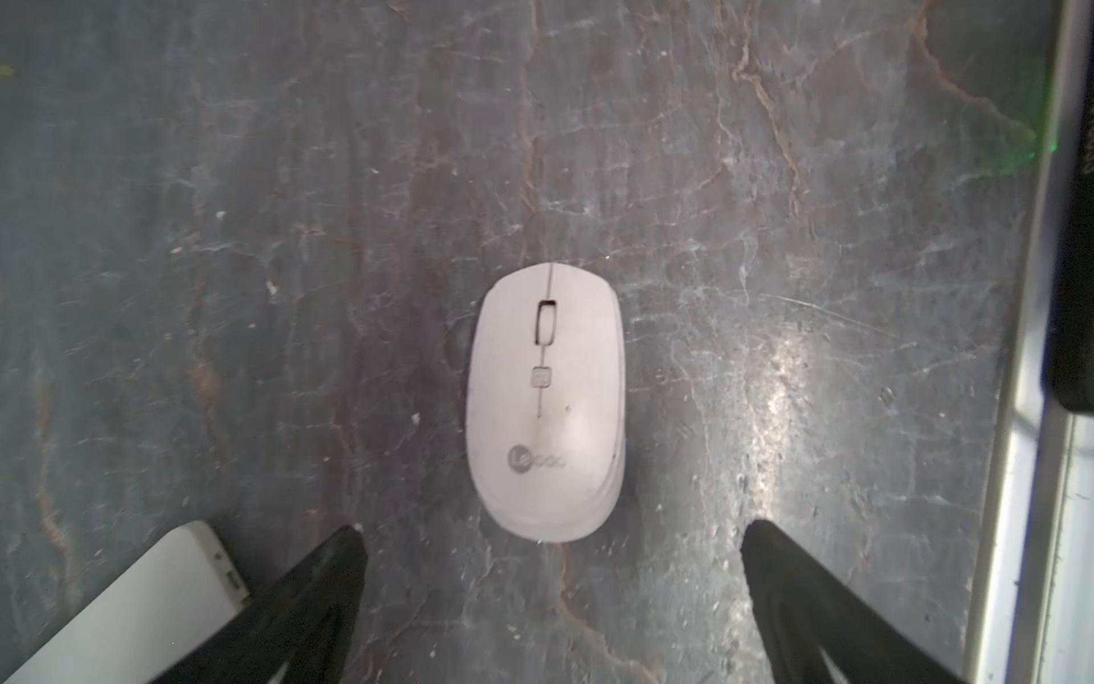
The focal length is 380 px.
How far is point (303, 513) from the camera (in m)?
0.172
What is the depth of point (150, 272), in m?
0.194
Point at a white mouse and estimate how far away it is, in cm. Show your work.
Pixel: (545, 381)
Opposite edges: (467, 401), (624, 403)
Size in the image = √((624 - 467)² + (403 - 401)²) = 157 px
True size ≈ 5.6 cm
Distance from the camera = focal length · true size / size in the image = 380 · 5.6 / 157 = 13.6 cm
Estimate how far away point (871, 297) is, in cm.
14.2
